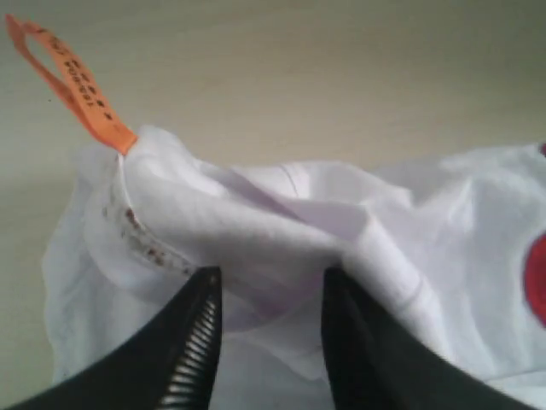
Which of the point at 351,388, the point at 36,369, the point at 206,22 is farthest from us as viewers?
the point at 206,22

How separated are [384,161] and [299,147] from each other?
0.044 m

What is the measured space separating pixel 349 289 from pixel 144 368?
0.051 metres

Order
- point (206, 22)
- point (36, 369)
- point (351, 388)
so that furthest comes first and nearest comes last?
point (206, 22)
point (36, 369)
point (351, 388)

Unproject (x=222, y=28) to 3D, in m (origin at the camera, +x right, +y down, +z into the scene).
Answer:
(-0.031, -0.100, 0.270)

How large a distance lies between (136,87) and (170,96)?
0.024m

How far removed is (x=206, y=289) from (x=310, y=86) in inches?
6.51

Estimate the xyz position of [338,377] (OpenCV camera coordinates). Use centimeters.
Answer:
(1.6, 4.5, 10.1)

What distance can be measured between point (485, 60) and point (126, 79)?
20.7 cm

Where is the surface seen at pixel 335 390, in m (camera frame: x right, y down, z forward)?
(0.016, 0.050, 0.104)

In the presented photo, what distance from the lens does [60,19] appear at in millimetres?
292

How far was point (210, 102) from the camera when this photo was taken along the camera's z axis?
0.795ft

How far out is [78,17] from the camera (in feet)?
0.954

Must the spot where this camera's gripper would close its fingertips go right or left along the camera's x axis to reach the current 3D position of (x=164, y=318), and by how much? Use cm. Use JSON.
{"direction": "left", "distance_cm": 2.4}

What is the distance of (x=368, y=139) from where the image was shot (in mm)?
217

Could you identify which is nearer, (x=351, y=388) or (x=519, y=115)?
(x=351, y=388)

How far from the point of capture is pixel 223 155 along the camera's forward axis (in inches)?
8.81

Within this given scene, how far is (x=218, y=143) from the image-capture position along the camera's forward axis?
228mm

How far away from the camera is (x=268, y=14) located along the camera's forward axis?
270 millimetres

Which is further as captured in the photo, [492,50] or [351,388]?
[492,50]

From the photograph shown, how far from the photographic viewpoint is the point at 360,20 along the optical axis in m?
0.257

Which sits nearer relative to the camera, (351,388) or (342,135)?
(351,388)

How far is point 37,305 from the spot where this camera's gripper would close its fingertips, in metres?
0.138

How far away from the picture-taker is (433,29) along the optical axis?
9.69 inches

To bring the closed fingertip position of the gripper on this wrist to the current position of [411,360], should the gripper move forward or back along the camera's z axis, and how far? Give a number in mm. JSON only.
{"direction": "back", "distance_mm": 47}

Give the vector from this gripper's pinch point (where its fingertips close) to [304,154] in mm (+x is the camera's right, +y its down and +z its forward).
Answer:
(15, -48, 98)
